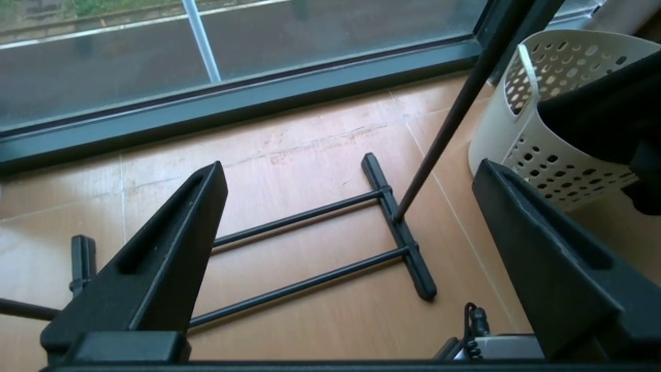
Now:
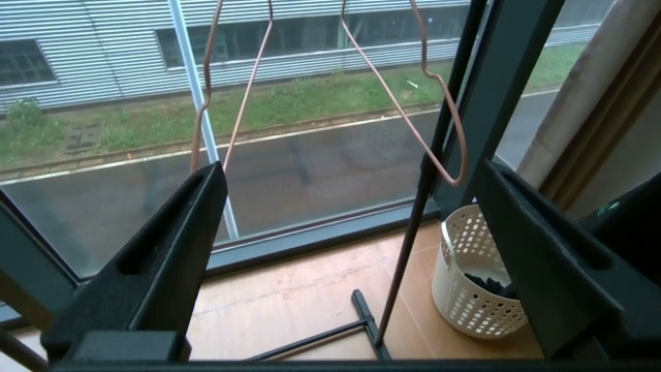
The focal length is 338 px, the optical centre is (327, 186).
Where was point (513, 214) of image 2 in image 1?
on the gripper
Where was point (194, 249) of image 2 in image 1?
on the gripper
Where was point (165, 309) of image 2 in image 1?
on the gripper
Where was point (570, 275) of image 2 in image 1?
on the gripper
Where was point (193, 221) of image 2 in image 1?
on the gripper
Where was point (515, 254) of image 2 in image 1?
on the gripper
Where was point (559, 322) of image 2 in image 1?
on the gripper
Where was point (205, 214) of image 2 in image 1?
on the gripper
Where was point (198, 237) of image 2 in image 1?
on the gripper
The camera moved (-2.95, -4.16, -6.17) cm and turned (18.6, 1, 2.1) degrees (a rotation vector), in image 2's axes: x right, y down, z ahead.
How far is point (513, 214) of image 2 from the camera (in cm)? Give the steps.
In image 1: it moves with the camera, so can't triangulate
Estimated depth: about 13.3 cm
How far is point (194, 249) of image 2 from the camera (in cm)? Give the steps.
In image 1: it moves with the camera, so can't triangulate
Estimated depth: about 13.2 cm
